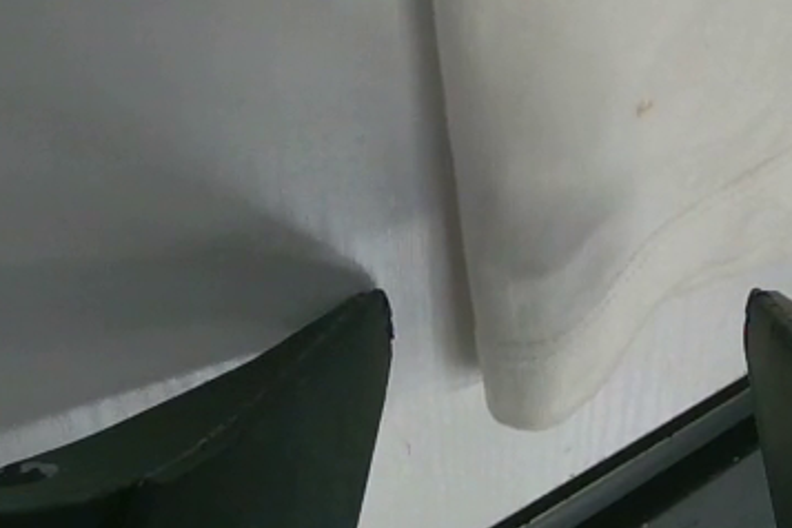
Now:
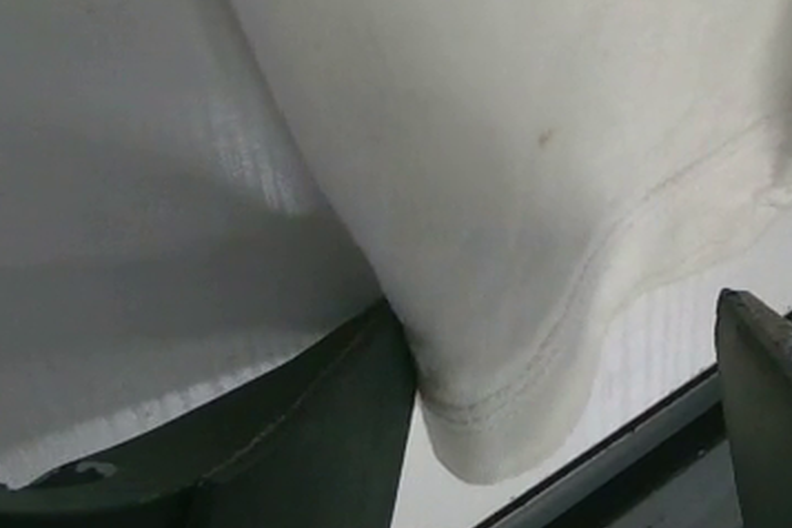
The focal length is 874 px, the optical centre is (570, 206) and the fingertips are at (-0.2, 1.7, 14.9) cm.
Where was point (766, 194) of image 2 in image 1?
out of view
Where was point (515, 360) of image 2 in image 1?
[582, 309]
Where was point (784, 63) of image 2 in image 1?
out of view
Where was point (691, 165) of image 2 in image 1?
[764, 161]
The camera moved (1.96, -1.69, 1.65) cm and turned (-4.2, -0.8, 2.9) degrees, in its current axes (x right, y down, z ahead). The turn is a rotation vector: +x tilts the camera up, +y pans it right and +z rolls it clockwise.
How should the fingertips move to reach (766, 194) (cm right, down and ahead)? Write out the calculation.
Same point in image 1: out of view, so can't triangulate
Depth ≈ 19.2 cm
Right of the camera = (x - centre x) × depth / focal length = (766 - 570) × 19.2 / 874 = 4.3 cm
Down from the camera = (y - centre y) × depth / focal length = (194 - 206) × 19.2 / 874 = -0.3 cm
From the fingertips = (right, down, depth) - fingertips = (4.3, -0.3, 19.2) - (-0.2, 1.7, 14.9) = (4.5, -2.0, 4.3) cm
Between the fingers? no
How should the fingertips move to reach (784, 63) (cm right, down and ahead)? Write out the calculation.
Same point in image 1: out of view, so can't triangulate
Depth ≈ 17.6 cm
Right of the camera = (x - centre x) × depth / focal length = (784 - 570) × 17.6 / 874 = 4.3 cm
Down from the camera = (y - centre y) × depth / focal length = (63 - 206) × 17.6 / 874 = -2.9 cm
From the fingertips = (right, down, depth) - fingertips = (4.3, -2.9, 17.6) - (-0.2, 1.7, 14.9) = (4.5, -4.6, 2.7) cm
Between the fingers? no
